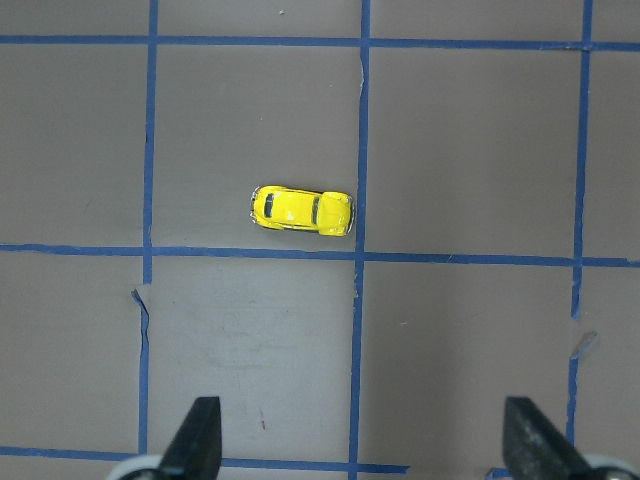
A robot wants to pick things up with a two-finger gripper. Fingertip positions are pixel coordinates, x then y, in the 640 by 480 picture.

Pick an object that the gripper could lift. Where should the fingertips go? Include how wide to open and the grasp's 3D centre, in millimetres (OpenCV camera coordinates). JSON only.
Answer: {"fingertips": [[300, 239], [306, 182]], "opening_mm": 64, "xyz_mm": [-23, -31, 515]}

